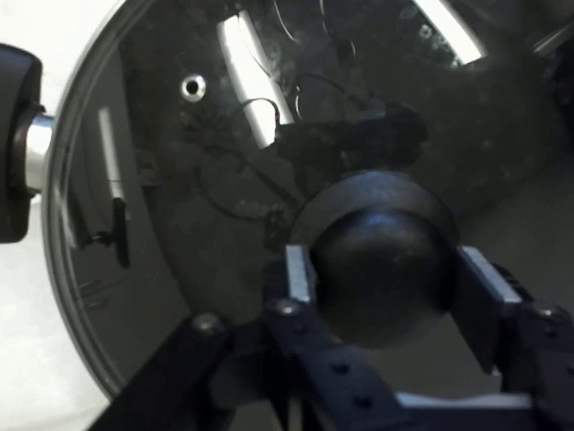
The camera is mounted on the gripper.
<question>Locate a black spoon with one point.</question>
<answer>I can't answer that: there isn't a black spoon in the photo.</answer>
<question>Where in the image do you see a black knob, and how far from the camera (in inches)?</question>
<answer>(385,272), 6.1 in</answer>
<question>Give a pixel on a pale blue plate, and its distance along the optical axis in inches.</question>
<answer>I'd need a view that shows the pale blue plate, and this one doesn't.</answer>
